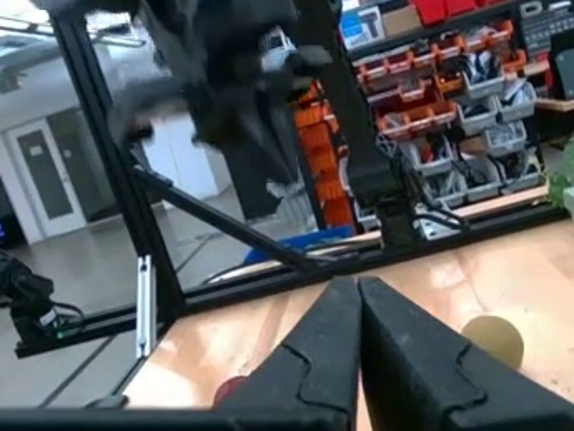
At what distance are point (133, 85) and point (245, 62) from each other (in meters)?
0.088

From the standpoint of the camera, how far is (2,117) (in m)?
4.919

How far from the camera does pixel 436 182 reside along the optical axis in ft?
7.875

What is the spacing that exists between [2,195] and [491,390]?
5.627m

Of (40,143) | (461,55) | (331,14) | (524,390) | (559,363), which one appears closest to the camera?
(524,390)

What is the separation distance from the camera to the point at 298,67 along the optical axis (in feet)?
1.392

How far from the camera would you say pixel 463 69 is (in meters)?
2.267

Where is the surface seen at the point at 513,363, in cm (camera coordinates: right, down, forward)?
(17.2, 11.2, 40.4)

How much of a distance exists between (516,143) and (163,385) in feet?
6.614

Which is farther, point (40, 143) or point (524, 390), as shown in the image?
point (40, 143)

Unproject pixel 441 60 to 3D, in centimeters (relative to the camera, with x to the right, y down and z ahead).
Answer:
(66.3, -66.3, 227.8)

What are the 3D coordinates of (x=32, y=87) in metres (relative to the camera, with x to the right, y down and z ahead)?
(-2.303, -1.161, 4.900)

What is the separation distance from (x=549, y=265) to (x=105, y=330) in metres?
0.644

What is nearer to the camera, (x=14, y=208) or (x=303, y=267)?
(x=303, y=267)

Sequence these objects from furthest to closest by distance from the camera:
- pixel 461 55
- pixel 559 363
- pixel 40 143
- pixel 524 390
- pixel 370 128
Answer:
pixel 40 143 → pixel 461 55 → pixel 370 128 → pixel 559 363 → pixel 524 390

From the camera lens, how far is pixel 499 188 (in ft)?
7.476

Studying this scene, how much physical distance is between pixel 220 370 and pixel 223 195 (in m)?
4.014

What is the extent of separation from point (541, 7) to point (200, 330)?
15.412 feet

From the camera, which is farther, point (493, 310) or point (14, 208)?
point (14, 208)

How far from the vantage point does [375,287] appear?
0.100 metres

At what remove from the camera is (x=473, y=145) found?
232.9 centimetres

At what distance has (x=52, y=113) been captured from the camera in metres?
4.954

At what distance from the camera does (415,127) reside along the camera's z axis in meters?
2.323
